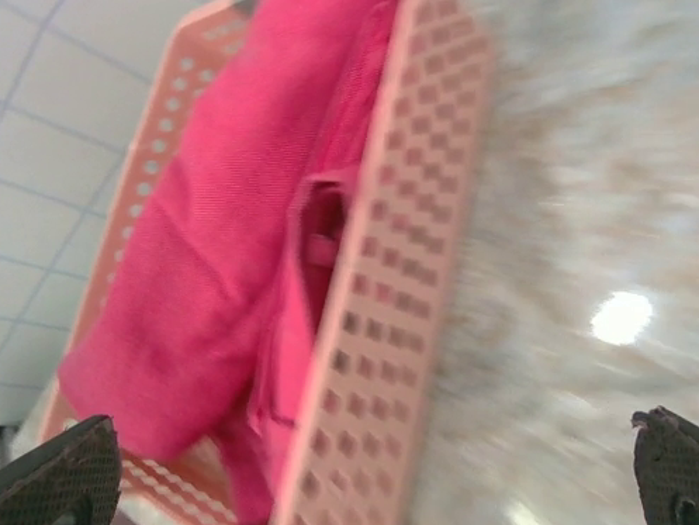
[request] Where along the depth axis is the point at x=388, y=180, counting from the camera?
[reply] 0.21 m
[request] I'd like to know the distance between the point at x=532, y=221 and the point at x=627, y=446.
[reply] 0.10 m
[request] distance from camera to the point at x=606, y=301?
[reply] 0.22 m
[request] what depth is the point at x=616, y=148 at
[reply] 0.23 m
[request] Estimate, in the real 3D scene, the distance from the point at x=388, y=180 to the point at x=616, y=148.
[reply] 0.10 m
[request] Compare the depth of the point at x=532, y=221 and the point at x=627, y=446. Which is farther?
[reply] the point at x=532, y=221
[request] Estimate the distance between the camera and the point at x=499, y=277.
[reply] 0.25 m
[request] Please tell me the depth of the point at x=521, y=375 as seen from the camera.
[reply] 0.23 m
